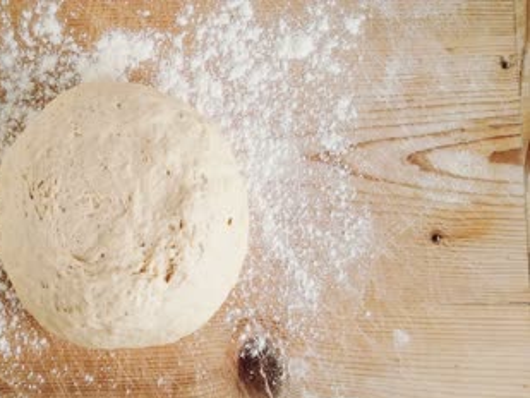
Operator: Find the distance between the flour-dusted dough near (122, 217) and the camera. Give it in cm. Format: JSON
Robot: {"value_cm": 82}
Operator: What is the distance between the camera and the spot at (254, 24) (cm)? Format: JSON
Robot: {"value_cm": 96}
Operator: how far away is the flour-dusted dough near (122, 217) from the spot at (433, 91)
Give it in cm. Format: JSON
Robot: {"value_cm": 32}
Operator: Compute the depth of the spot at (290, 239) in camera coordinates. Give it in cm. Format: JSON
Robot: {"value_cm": 95}
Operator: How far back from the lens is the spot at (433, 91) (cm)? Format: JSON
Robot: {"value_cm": 96}
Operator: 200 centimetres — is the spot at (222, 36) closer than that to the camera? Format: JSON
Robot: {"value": true}
